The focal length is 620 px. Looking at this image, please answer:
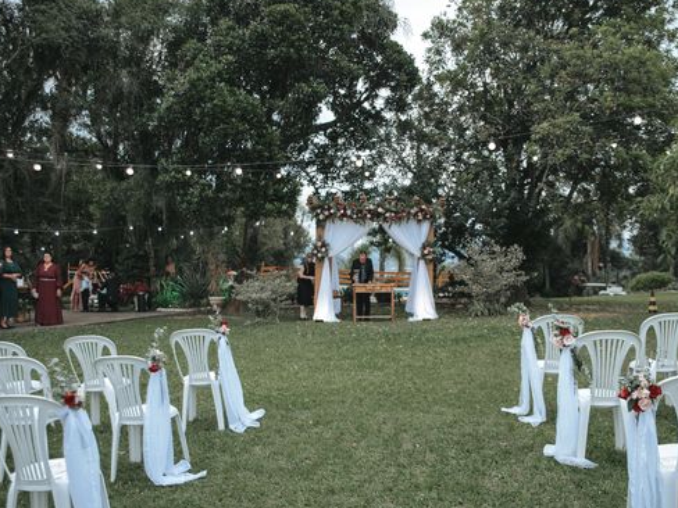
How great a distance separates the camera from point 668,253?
12225 millimetres

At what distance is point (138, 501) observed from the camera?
4.37 meters

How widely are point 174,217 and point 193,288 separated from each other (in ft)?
8.06

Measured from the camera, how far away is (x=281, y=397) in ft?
23.9

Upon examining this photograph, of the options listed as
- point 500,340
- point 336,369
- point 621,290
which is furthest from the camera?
point 621,290

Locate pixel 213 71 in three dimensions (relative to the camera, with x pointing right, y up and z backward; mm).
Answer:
(-3486, 5089, -17777)

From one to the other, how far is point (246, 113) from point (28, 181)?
24.8ft

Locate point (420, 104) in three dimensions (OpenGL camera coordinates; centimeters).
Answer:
(255, 466, -1948)

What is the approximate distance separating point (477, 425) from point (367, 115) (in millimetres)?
16034

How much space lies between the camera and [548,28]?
58.9ft

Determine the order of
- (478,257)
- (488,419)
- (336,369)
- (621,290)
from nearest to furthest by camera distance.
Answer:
(488,419) < (336,369) < (478,257) < (621,290)

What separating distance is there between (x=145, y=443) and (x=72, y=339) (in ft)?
6.15

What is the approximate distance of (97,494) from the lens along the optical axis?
354 centimetres

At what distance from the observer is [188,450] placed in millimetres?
5368

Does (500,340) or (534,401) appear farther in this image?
(500,340)

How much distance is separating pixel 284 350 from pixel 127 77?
12.4 meters

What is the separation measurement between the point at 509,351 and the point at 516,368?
1.33 metres

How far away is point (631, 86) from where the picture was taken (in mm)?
15333

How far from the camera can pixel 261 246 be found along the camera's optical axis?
95.4ft

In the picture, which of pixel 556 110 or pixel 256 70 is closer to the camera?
pixel 556 110

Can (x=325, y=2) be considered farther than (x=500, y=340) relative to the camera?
Yes

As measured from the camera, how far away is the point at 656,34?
16.9m

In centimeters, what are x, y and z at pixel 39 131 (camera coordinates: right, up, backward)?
(-968, 397, -2097)
